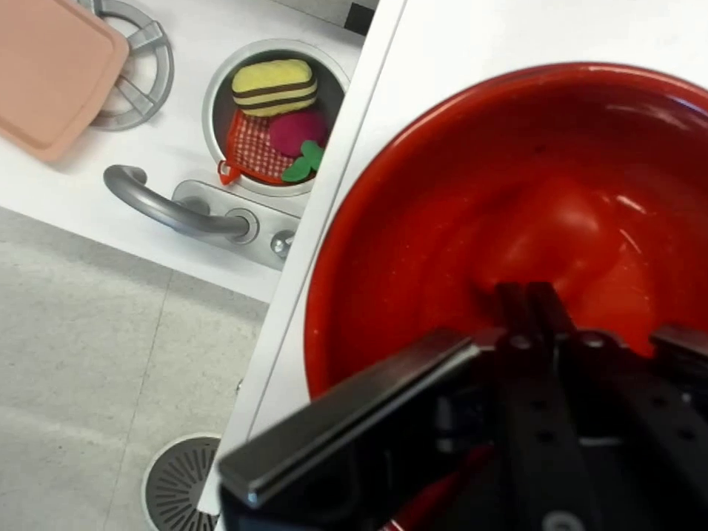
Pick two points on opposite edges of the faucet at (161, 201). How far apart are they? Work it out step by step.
Real span ≈ 13.5 cm
Edges: (103, 174), (241, 239)
Span in the image = √((241 − 103)² + (239 − 174)²) = 153 px
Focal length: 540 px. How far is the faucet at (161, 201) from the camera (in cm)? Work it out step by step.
Depth = focal length × real span ÷ span in the image = 540 × 13.5 ÷ 153 = 47.6 cm
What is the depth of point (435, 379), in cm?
11.2
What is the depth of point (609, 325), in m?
0.192
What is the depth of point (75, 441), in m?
1.076
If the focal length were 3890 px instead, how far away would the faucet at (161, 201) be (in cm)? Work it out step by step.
Depth = focal length × real span ÷ span in the image = 3890 × 13.5 ÷ 153 = 343.2 cm
